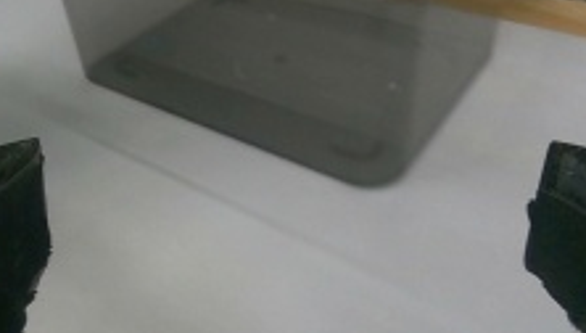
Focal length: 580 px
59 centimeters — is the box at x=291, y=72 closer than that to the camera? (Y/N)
Y

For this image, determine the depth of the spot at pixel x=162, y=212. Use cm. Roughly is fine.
27

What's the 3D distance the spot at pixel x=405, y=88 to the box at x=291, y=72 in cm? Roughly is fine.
5

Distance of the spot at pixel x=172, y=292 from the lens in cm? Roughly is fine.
24

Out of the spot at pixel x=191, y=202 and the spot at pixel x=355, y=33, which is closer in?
spot at pixel x=355, y=33

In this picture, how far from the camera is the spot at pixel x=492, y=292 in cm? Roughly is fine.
24

